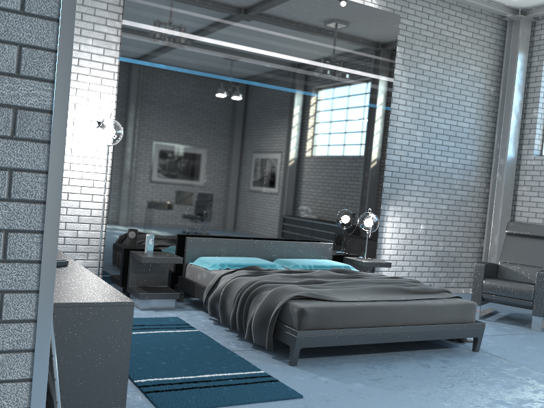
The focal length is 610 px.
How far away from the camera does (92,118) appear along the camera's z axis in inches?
232

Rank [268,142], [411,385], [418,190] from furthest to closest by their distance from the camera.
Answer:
[418,190] > [268,142] > [411,385]

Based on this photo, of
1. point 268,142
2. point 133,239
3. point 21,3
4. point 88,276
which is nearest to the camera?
point 21,3

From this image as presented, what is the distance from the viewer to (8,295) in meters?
1.42

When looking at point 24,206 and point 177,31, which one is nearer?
point 24,206

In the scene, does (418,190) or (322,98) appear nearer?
(322,98)

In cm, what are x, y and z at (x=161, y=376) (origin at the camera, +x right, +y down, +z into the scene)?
(-68, 107, 373)

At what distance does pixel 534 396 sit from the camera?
4.12 meters

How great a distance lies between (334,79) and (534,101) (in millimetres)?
3197

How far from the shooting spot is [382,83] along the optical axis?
24.5ft

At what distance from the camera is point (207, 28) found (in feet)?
20.6

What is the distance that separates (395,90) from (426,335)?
384cm

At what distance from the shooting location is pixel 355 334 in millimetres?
4493

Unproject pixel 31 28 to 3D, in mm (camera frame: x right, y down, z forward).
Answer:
(-558, -407, 1403)

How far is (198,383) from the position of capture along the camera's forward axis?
12.0 ft

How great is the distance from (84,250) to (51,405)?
14.3 feet

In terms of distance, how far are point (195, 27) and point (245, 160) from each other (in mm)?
1467

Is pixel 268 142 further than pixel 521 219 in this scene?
No

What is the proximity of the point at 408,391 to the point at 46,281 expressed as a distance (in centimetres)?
307

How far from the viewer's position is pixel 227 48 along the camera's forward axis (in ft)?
21.0

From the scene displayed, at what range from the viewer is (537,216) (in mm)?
8298

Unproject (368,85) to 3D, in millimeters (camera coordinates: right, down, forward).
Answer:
(1167, -1431, 7358)

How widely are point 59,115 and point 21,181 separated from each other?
7.0 inches
